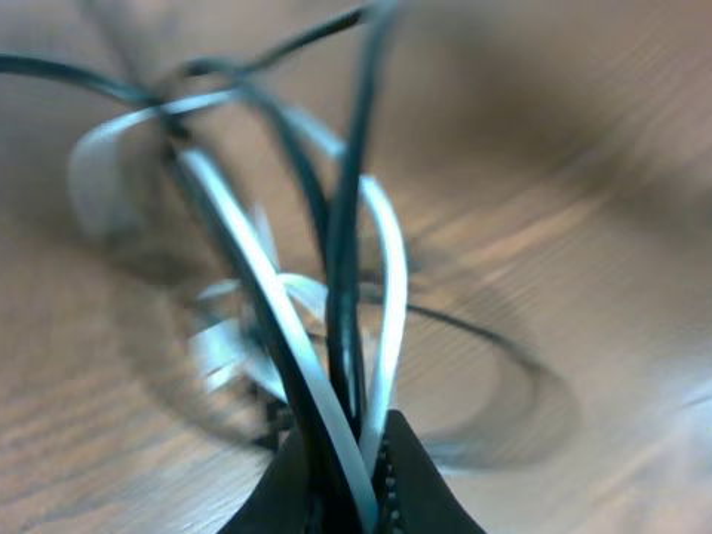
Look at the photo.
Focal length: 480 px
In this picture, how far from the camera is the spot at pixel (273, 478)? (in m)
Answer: Roughly 0.066 m.
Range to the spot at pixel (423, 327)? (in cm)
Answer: Roughly 32.2 cm.
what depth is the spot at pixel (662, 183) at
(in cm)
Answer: Roughly 44.3 cm.
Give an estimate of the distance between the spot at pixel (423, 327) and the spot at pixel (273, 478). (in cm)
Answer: Roughly 26.2 cm.
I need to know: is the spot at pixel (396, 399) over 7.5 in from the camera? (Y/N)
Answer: Y.
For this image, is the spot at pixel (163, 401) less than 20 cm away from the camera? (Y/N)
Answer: N.
